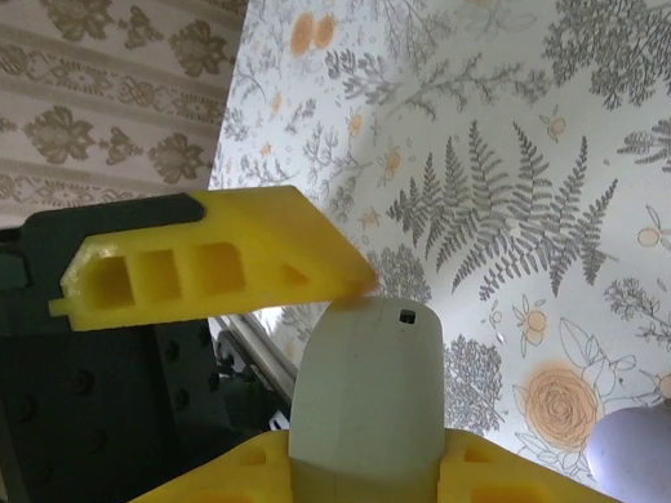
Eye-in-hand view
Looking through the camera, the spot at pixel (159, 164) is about 674 mm away.
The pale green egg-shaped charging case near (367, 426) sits 82 mm from the camera.
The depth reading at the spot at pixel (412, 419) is 82 mm.
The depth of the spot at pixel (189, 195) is 103 mm.
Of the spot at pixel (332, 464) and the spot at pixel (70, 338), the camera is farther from the spot at pixel (70, 338).
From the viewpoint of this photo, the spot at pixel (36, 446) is 121 mm away.
